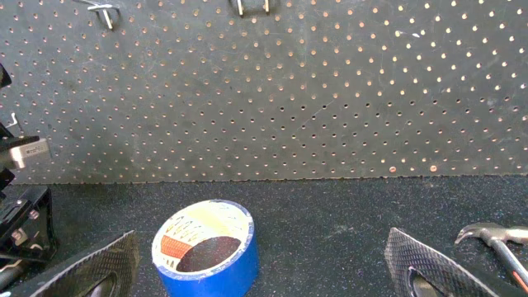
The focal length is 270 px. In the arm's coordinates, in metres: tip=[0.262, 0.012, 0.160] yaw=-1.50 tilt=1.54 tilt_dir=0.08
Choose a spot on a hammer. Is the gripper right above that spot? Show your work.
Hammer: pixel (495, 238)
Spot straight below the gripper: below the picture
Error right in the picture ≈ 0.202 m
Error up in the picture ≈ 0.109 m
Picture right, in the arm's axes = (cos(yaw), sin(yaw)) = (cos(-1.50), sin(-1.50)) = (0.071, -0.997)
Picture up, in the arm's axes = (-sin(yaw), cos(yaw)) = (0.997, 0.071)
Move = error right × picture right + error up × picture up = 0.202 × (0.071, -0.997) + 0.109 × (0.997, 0.071) = (0.123, -0.194) m
Target = tip + move = (0.262, 0.012) + (0.123, -0.194) = (0.385, -0.182) m
Distance to move = √(0.123² + (-0.194)²) = 0.230 m
Lined up (within 0.02 m)? 0.230 ≥ 0.02, so no
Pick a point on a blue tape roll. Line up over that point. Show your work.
Blue tape roll: pixel (205, 248)
Spot straight below the gripper: below the picture
Error right in the picture ≈ -0.077 m
Error up in the picture ≈ 0.125 m
Picture right, in the arm's axes = (cos(yaw), sin(yaw)) = (cos(-1.50), sin(-1.50)) = (0.071, -0.997)
Picture up, in the arm's axes = (-sin(yaw), cos(yaw)) = (0.997, 0.071)
Move = error right × picture right + error up × picture up = -0.077 × (0.071, -0.997) + 0.125 × (0.997, 0.071) = (0.119, 0.086) m
Target = tip + move = (0.262, 0.012) + (0.119, 0.086) = (0.381, 0.098) m
Distance to move = √(0.119² + 0.086²) = 0.147 m
Lined up already (within 0.02 m)? 0.147 ≥ 0.02, so no
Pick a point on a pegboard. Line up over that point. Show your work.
Pegboard: pixel (330, 99)
Spot straight below the gripper: below the picture
Error right in the picture ≈ 0.072 m
Error up in the picture ≈ 0.237 m
Picture right, in the arm's axes = (cos(yaw), sin(yaw)) = (cos(-1.50), sin(-1.50)) = (0.071, -0.997)
Picture up, in the arm's axes = (-sin(yaw), cos(yaw)) = (0.997, 0.071)
Move = error right × picture right + error up × picture up = 0.072 × (0.071, -0.997) + 0.237 × (0.997, 0.071) = (0.241, -0.055) m
Target = tip + move = (0.262, 0.012) + (0.241, -0.055) = (0.503, -0.043) m
Distance to move = √(0.241² + (-0.055)²) = 0.247 m
Lined up already (within 0.02 m)? 0.247 ≥ 0.02, so no
